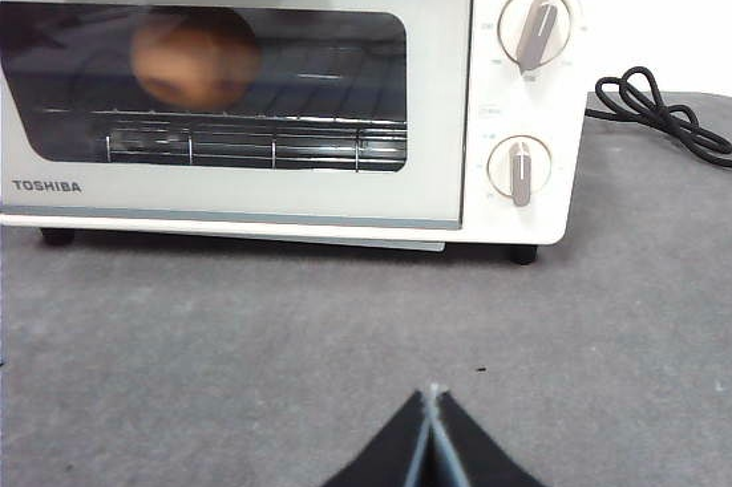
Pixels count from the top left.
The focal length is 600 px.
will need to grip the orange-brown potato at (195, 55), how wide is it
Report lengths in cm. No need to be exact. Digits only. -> 7
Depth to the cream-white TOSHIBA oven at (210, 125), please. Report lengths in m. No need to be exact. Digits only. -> 0.35
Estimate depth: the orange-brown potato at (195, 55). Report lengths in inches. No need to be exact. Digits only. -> 13
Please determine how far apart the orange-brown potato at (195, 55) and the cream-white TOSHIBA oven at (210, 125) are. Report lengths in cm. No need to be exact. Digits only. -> 4
